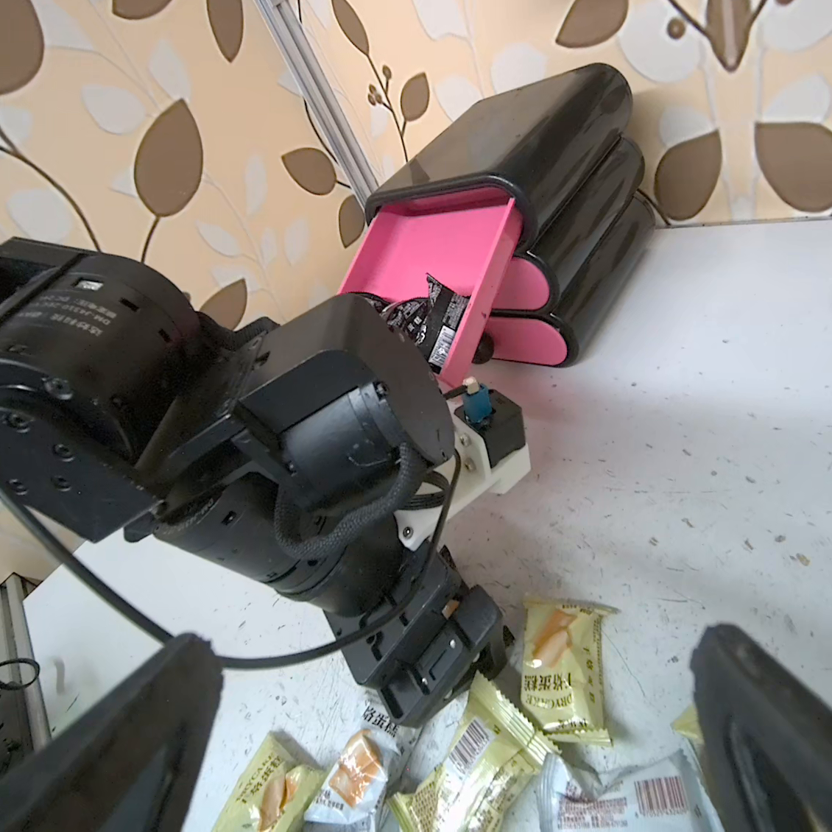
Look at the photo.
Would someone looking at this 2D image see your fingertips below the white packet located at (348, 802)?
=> no
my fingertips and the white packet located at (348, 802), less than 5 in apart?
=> no
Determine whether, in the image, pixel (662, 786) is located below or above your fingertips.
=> below
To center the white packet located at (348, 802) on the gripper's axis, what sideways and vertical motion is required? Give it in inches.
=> left: 2.0 in and down: 8.4 in
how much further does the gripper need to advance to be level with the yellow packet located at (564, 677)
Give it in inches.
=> around 4.4 in
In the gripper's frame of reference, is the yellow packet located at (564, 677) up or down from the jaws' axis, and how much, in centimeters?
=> down: 16.4 cm
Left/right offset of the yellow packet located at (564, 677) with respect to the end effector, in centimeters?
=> right: 6.4 cm
